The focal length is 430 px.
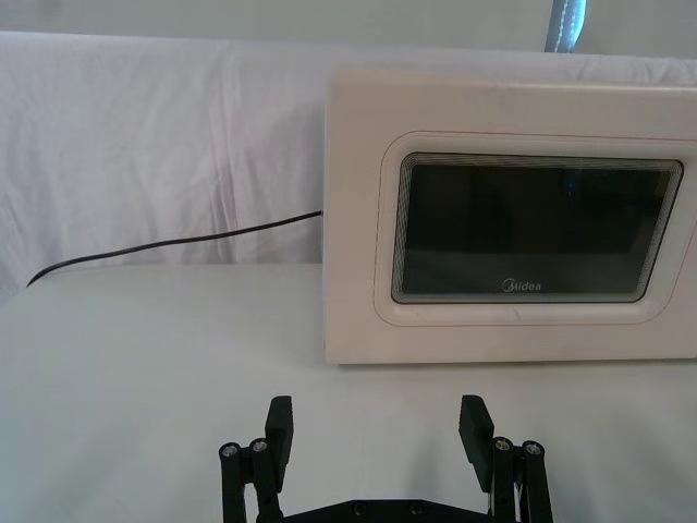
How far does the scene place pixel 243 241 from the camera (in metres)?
0.687

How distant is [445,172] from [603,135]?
4.60 inches

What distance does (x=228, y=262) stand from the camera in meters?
0.694

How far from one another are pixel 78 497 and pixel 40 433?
82 millimetres

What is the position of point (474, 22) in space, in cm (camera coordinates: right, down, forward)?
(24.3, -47.6, 84.8)

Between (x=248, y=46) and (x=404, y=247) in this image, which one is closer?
(x=404, y=247)

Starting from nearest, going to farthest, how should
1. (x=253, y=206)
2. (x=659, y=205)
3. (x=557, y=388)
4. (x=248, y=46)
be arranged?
1. (x=659, y=205)
2. (x=557, y=388)
3. (x=248, y=46)
4. (x=253, y=206)

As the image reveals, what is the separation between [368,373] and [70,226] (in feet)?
1.731

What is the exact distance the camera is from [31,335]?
454 mm

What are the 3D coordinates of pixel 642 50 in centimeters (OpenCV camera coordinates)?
(60.2, -44.0, 88.6)

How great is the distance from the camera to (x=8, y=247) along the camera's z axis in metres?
0.647

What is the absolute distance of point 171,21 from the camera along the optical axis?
2.606ft

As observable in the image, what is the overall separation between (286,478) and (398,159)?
239 mm

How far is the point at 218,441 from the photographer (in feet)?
1.084

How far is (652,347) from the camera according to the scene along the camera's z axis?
39.4 centimetres

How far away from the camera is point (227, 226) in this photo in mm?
678

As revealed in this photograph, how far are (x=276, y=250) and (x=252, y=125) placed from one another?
0.193 metres

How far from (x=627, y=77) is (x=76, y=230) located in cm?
87.4

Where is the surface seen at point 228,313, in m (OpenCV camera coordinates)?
(-0.143, 0.059, 0.501)

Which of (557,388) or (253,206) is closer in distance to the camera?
(557,388)

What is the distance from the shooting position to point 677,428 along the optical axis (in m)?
0.346

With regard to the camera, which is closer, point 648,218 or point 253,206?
point 648,218

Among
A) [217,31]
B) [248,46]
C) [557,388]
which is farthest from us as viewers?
[217,31]
